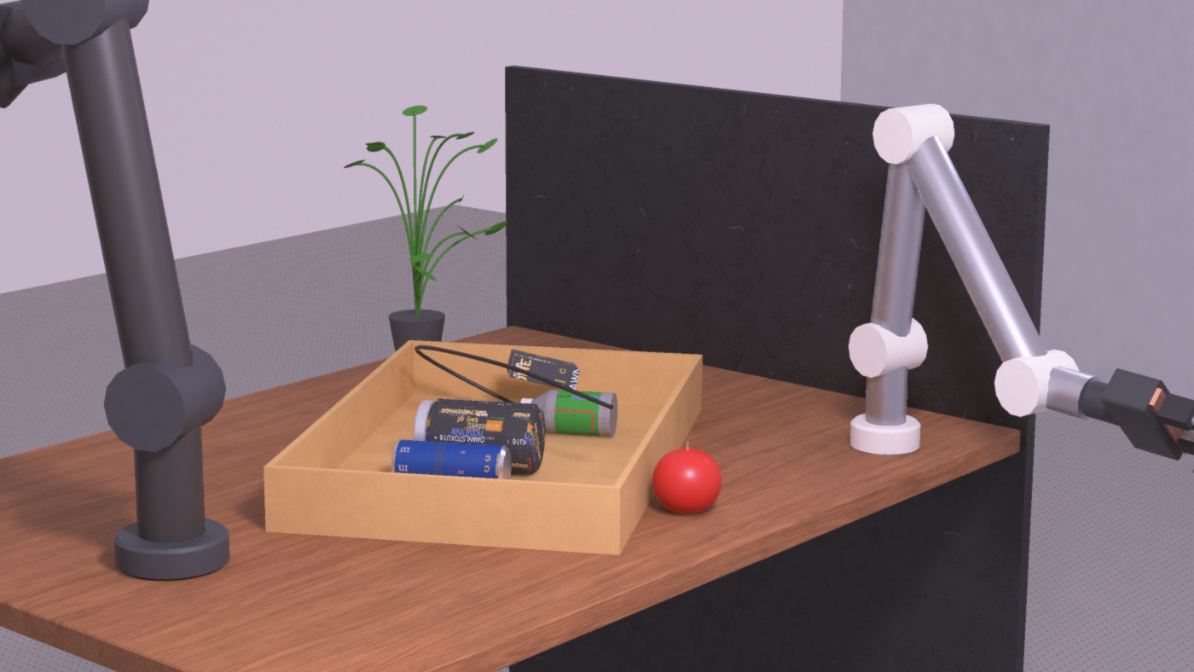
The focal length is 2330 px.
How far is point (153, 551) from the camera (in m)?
2.417
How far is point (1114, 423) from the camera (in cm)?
257.8
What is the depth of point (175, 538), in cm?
243.9
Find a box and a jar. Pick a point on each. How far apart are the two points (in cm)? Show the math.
Box: pixel (544, 368), depth ≈ 295.2 cm
Jar: pixel (486, 427), depth ≈ 275.1 cm
Gap in the image plane ≈ 9.3 cm
Depth gap = 295.2 − 275.1 = 20.1 cm
Total distance = √(gap in the image plane² + depth gap²) = √(9.3² + 20.1²) = 22.1 cm
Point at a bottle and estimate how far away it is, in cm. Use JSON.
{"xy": [577, 413], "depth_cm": 292.1}
